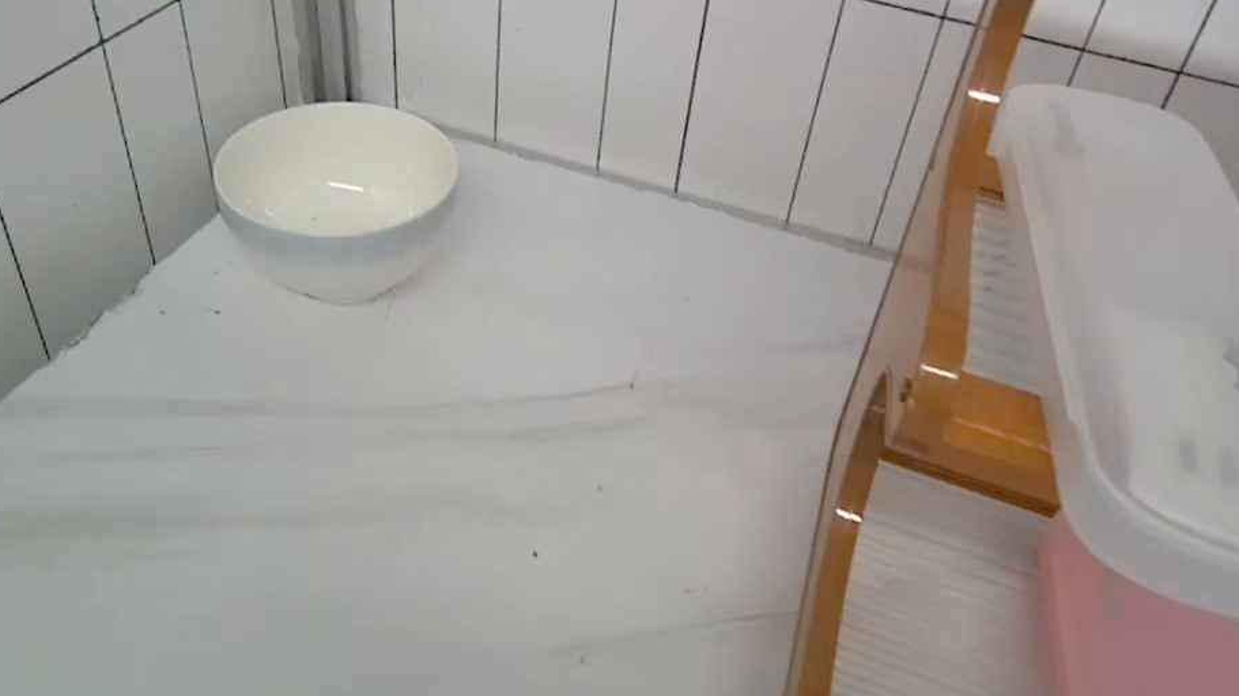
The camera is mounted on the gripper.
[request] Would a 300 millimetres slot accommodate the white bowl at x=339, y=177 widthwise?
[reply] yes
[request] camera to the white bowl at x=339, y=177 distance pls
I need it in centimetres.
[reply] ~52.6 centimetres
